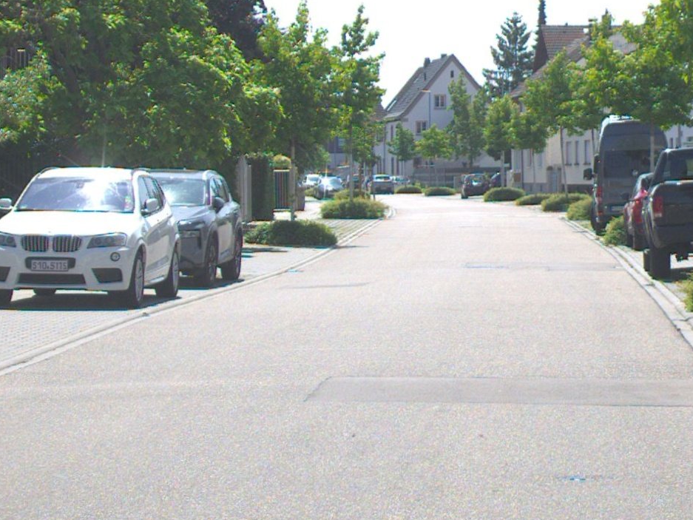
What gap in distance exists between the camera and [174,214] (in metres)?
31.7

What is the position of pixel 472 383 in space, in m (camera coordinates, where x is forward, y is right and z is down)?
(18.91, 0.95, 0.92)

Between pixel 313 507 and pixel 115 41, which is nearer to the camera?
pixel 313 507

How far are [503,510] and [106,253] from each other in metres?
18.1

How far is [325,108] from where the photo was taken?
58194 millimetres

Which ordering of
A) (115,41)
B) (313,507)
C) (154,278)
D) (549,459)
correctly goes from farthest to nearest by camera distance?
(115,41), (154,278), (549,459), (313,507)

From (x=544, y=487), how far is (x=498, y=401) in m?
4.57

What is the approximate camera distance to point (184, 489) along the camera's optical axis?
1296 cm

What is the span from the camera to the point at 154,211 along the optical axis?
31036mm

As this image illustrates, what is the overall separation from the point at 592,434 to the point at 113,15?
1361 inches

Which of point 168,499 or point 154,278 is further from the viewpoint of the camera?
point 154,278

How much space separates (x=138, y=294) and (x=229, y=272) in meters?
6.48

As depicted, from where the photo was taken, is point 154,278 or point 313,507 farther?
point 154,278

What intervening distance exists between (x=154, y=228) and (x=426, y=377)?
11.4 m

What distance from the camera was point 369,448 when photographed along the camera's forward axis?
14.7m

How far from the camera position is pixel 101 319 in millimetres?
27916

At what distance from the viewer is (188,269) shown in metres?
32.6

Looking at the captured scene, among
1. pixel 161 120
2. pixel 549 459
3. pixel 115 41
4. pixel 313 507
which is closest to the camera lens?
pixel 313 507

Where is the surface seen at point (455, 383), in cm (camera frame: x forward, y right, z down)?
(1887, 82, 91)

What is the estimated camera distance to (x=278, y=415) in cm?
1673

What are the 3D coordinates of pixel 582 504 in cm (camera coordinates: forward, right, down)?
(1243, 116, 119)

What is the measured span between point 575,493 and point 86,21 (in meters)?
36.2

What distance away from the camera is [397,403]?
1746cm
